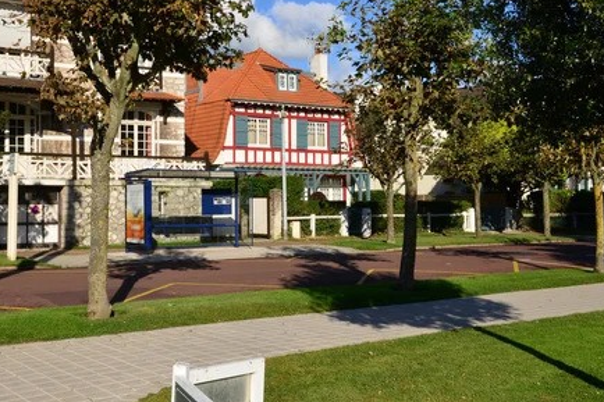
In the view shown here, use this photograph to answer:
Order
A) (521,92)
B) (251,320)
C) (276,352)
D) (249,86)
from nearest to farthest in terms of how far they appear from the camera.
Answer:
1. (521,92)
2. (276,352)
3. (251,320)
4. (249,86)

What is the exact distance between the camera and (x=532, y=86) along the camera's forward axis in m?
7.58

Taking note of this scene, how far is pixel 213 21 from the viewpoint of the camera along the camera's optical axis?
1290 cm

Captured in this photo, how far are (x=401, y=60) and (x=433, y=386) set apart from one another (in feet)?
26.9

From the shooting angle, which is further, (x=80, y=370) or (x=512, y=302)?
(x=512, y=302)

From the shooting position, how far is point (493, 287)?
1693 cm

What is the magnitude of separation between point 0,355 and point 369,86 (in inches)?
351

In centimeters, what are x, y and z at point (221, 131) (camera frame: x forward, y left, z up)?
(3729, 399, 347)

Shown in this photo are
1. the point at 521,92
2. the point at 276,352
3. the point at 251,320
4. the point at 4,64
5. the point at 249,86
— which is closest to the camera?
the point at 521,92

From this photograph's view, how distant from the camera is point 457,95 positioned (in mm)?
14828

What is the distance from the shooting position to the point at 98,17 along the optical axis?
1125cm

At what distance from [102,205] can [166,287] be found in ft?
16.5

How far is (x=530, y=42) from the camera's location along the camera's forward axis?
24.1 ft

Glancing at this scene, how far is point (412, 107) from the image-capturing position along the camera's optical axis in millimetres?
14846

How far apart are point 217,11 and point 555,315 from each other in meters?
7.82

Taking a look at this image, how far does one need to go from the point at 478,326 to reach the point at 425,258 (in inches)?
567

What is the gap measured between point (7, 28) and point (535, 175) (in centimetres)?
2556

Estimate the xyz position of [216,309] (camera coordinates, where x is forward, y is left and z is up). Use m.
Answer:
(12.92, 1.47, -1.87)

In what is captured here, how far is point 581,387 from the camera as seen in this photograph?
26.2 ft

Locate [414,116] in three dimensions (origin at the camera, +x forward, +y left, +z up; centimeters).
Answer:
(1480, -218, 166)

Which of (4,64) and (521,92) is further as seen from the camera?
(4,64)

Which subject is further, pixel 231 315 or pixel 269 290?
pixel 269 290

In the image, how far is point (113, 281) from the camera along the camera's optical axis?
17450 mm
